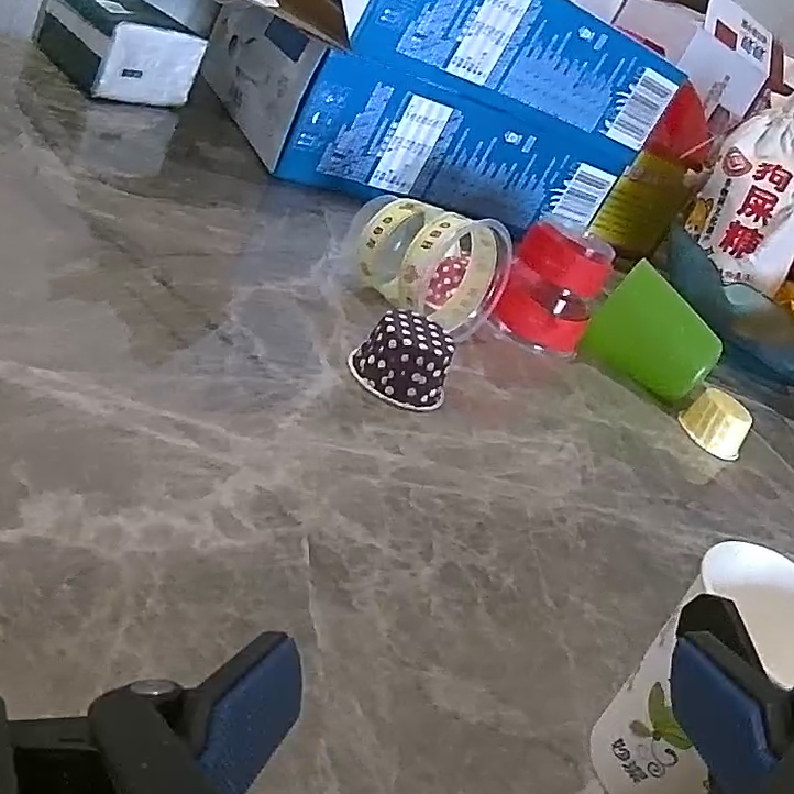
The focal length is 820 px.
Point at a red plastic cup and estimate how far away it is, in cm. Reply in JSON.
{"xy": [552, 286], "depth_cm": 50.0}
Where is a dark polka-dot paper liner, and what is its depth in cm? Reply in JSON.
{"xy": [404, 363], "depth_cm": 37.4}
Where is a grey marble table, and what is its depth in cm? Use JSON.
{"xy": [68, 451], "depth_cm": 25.3}
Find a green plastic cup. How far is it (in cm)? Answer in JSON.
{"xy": [651, 330], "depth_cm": 52.5}
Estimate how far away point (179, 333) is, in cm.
33.9
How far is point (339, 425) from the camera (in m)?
0.344
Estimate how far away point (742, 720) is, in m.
0.110
